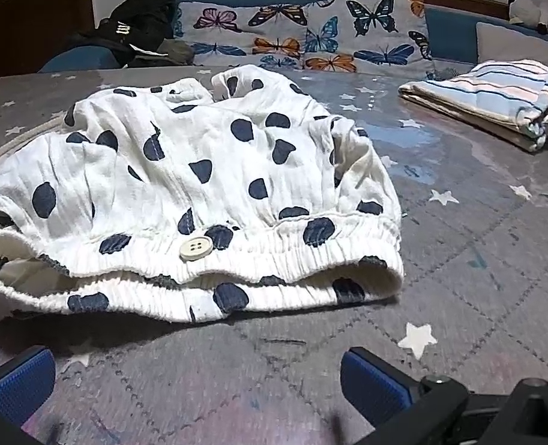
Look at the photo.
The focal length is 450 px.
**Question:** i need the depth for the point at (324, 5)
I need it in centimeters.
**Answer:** Estimated at 184.9 centimeters.

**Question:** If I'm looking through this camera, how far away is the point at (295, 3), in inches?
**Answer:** 74.2 inches or so.

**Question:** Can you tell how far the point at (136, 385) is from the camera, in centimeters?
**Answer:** It's roughly 17.6 centimeters from the lens.

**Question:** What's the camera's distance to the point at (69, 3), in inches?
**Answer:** About 86.5 inches.

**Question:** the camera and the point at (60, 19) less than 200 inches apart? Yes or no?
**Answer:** Yes

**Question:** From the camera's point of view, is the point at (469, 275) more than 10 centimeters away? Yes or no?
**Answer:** Yes

